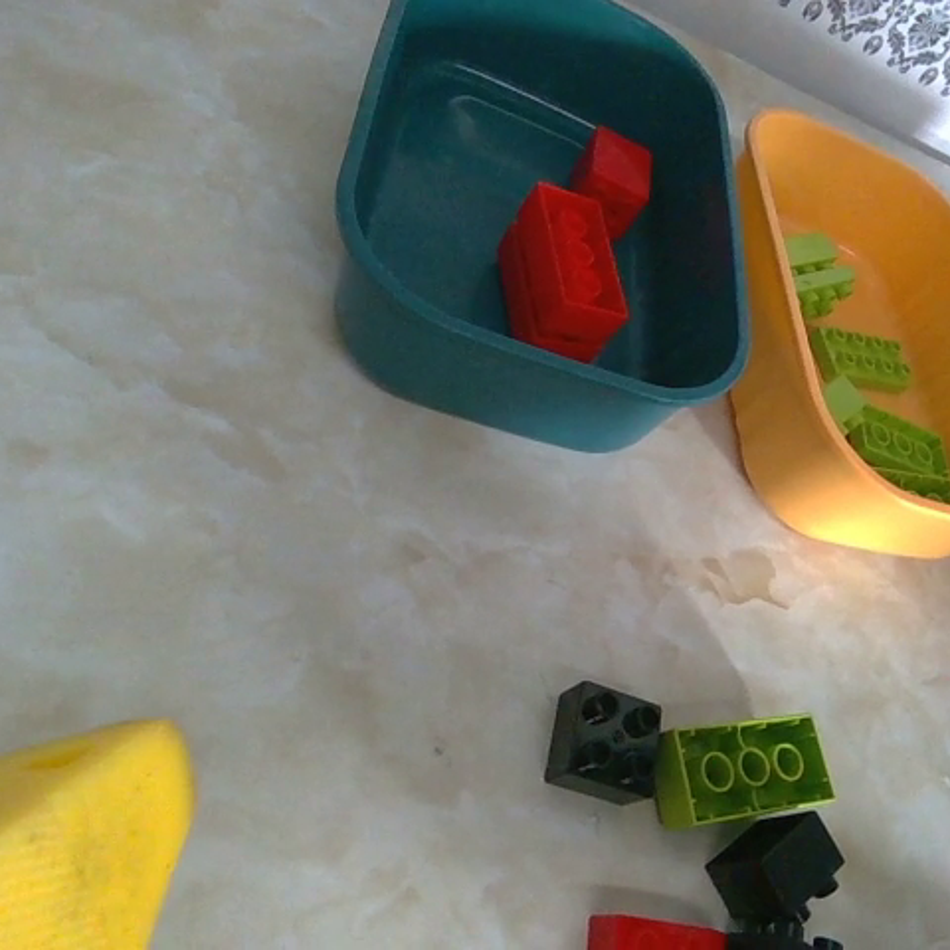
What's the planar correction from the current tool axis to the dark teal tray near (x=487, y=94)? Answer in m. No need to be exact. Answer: The sideways and vertical offset from the gripper's axis to the dark teal tray near (x=487, y=94) is 0.05 m to the left and 0.08 m up.
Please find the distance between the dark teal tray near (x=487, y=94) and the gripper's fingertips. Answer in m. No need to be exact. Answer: The distance from the fingertips to the dark teal tray near (x=487, y=94) is 0.40 m.
